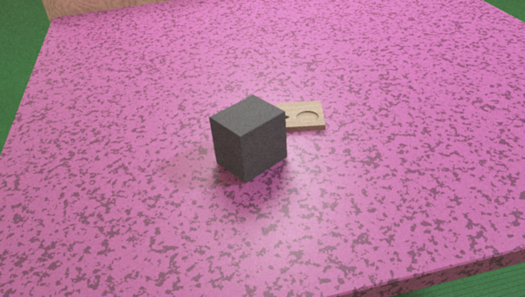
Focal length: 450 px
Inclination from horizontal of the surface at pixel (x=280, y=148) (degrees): 90
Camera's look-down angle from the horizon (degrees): 38
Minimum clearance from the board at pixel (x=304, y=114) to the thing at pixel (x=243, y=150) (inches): 1.3
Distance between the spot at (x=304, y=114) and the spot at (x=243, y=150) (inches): 7.4
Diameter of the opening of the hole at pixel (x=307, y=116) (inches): 1.4
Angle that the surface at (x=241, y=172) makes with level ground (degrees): 90
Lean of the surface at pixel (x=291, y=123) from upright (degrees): 89
